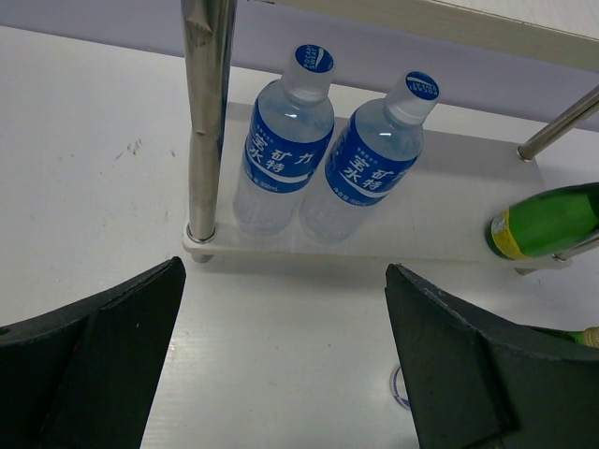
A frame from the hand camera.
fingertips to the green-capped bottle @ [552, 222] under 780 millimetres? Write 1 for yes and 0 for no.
1
